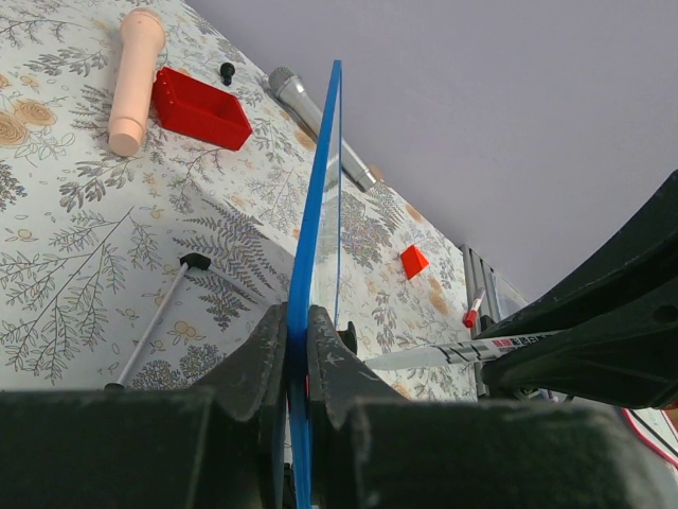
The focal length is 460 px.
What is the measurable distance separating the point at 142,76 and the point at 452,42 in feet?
1.627

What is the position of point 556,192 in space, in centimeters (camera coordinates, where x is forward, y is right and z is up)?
(81.7, 37.3, 10.7)

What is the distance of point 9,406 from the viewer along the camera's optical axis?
31 mm

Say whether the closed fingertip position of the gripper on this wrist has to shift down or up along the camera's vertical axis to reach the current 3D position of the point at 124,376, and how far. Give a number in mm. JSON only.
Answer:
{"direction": "down", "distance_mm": 53}

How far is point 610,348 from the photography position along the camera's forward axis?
0.694 feet

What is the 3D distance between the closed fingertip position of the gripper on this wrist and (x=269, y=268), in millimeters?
287

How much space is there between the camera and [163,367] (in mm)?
286

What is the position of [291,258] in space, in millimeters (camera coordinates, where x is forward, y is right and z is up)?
(465, -49, -4)

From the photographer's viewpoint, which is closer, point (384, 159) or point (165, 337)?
point (165, 337)

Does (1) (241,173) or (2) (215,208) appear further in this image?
(1) (241,173)

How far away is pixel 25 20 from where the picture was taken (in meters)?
0.412

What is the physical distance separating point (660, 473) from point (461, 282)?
1.505 feet

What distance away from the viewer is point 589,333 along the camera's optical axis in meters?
0.204

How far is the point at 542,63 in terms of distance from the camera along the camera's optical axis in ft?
2.363

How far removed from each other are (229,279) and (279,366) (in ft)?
0.986

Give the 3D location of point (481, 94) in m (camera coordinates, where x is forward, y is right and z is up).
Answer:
(0.755, 0.228, 0.257)

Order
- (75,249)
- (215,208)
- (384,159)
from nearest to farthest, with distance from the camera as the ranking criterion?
(75,249) < (215,208) < (384,159)

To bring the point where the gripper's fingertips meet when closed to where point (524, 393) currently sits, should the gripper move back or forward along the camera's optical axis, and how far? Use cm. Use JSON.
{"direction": "forward", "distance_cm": 8.3}

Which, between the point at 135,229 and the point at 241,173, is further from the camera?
the point at 241,173

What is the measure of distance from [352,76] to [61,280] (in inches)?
24.33

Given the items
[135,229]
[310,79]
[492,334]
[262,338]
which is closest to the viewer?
[262,338]

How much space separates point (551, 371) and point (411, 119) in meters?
0.637

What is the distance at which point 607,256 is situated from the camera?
21.5cm

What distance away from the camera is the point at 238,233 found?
431 mm

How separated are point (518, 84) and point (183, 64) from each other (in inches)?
20.05

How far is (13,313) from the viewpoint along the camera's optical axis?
0.788 feet

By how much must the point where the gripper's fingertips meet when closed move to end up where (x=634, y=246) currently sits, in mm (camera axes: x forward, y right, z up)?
(59, 142, 24)
